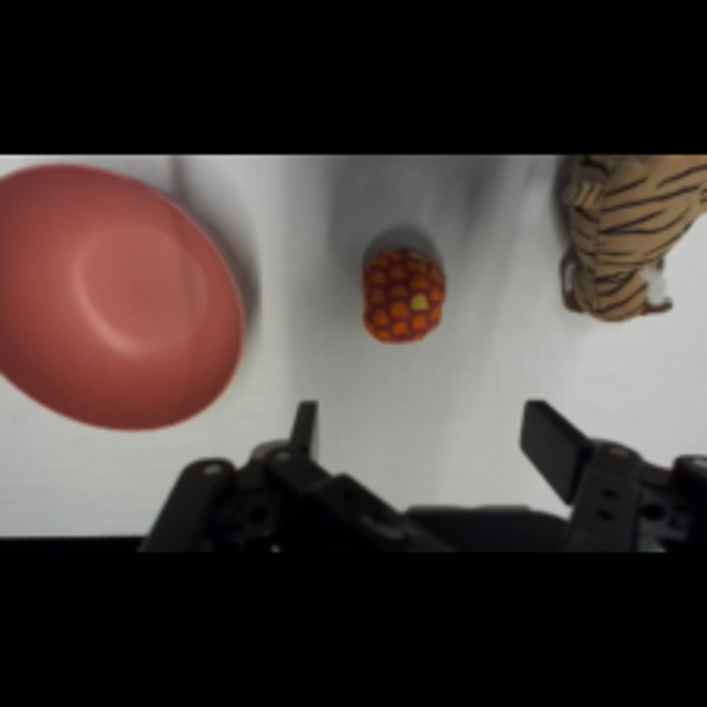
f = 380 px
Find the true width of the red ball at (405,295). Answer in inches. The red ball at (405,295) has a width of 2 inches.
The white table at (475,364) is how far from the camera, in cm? The depth of the white table at (475,364) is 32 centimeters.
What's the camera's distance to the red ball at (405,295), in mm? Measured from the camera, the red ball at (405,295) is 251 millimeters away.
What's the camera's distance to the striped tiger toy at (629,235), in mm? Along the camera's viewing axis, the striped tiger toy at (629,235) is 224 millimeters out.
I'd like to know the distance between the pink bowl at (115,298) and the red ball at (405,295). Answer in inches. A straight line from the pink bowl at (115,298) to the red ball at (405,295) would be 9 inches long.
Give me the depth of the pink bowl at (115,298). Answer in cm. The depth of the pink bowl at (115,298) is 29 centimeters.
